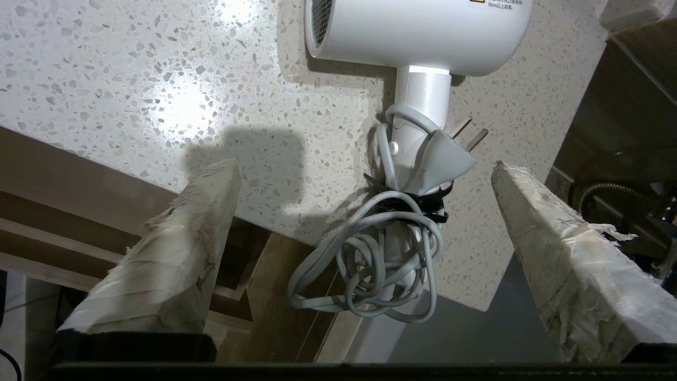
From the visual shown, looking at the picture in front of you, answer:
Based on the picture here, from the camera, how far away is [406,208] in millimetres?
199

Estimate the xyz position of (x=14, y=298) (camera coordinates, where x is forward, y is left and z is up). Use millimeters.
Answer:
(665, 660, -212)

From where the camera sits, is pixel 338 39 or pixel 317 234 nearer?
pixel 338 39

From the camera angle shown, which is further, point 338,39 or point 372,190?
point 372,190

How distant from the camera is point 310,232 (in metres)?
0.222

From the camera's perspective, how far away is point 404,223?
0.204 metres

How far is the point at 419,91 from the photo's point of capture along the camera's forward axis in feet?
0.644

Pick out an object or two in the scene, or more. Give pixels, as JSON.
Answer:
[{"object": "plug", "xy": [449, 153]}, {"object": "bundled cord", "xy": [370, 269]}]

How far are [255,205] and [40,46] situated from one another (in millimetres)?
125

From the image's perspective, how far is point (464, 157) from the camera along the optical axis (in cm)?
18.6

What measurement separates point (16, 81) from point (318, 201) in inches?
6.25

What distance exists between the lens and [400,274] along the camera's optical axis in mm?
214

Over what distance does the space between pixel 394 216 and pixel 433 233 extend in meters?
0.024

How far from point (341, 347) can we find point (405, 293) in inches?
14.20

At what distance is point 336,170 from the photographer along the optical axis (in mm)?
223

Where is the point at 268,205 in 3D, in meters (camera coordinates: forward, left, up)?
(0.210, 0.046, -0.008)

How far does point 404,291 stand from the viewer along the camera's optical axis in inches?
8.98
